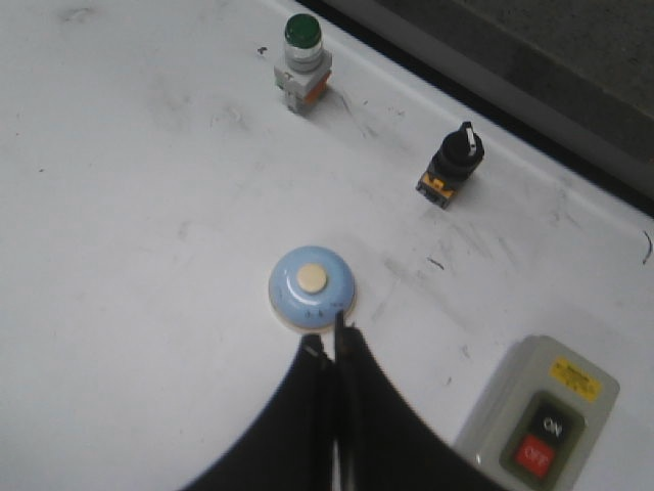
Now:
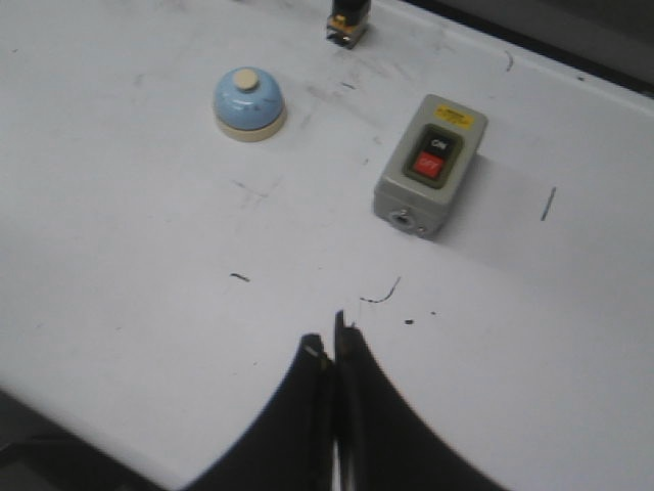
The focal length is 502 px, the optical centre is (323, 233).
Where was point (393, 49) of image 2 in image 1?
[499, 213]
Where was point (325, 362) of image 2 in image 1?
on the gripper
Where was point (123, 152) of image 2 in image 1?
[157, 336]
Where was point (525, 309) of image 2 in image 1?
out of view
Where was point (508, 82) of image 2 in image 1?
[642, 280]
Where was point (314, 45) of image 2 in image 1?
[399, 197]
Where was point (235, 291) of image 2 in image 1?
out of view
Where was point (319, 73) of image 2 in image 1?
[402, 240]
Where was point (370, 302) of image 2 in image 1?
out of view
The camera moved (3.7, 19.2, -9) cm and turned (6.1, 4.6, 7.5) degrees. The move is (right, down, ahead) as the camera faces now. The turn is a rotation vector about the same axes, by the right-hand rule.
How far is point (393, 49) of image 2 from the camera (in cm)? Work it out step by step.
Same point in image 1: (499, 213)
Lens distortion: small
Corrected for the turn = (499, 213) rotated by (-6.1, -4.6, -7.5) degrees = (454, 247)
Shift in y = 247 − 49 = 198 px
Pixels from centre = 247 − 233 = 14 px
Depth = (focal length × move down − pixels from centre × move ahead) / shift = (502 × 19.2 − 14 × (-9)) / 198 = (9638.4 − (-126)) / 198 = 9764.4 / 198 = 49.3 cm
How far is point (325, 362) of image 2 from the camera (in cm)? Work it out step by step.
Same point in image 1: it moves with the camera, so can't triangulate
Depth ≈ 9.6 cm
